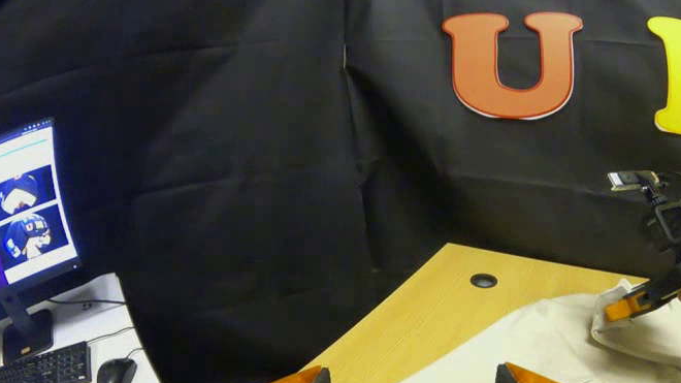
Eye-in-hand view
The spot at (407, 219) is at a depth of 82 cm.
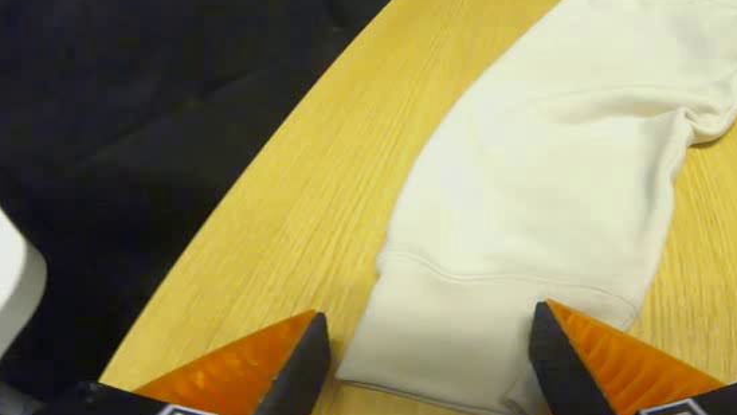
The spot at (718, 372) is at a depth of 11 cm.
